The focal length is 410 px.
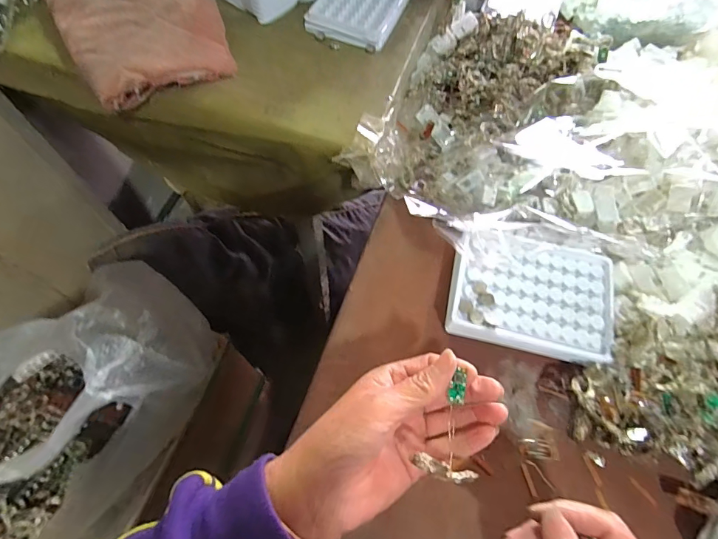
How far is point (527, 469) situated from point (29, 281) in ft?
2.110

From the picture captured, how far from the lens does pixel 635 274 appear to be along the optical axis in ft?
1.174

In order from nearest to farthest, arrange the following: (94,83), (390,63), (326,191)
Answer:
1. (94,83)
2. (390,63)
3. (326,191)

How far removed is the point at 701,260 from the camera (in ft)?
1.150

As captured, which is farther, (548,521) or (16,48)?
(16,48)

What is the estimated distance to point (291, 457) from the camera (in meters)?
0.234

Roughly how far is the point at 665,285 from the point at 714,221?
0.262ft

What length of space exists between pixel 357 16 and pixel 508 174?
0.830 ft

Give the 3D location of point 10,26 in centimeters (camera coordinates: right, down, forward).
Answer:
(-36.4, -25.4, 44.0)

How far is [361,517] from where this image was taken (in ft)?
0.767

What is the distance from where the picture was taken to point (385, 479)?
24.6cm

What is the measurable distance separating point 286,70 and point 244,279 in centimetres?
44.1

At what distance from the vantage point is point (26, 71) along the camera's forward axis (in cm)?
43.2

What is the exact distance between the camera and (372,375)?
10.75 inches

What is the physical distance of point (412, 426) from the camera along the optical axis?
0.275 metres

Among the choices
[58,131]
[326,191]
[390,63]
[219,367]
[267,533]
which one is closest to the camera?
[267,533]

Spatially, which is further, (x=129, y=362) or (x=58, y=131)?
(x=58, y=131)

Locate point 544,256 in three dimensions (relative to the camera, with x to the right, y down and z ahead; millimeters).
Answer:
(164, -11, 359)

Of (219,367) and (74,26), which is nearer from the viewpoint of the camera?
(74,26)

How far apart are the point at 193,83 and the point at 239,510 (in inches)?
14.96

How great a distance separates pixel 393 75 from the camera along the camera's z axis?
1.461ft

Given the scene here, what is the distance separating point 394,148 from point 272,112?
0.131 metres

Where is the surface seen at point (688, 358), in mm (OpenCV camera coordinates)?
(245, 66, 299)
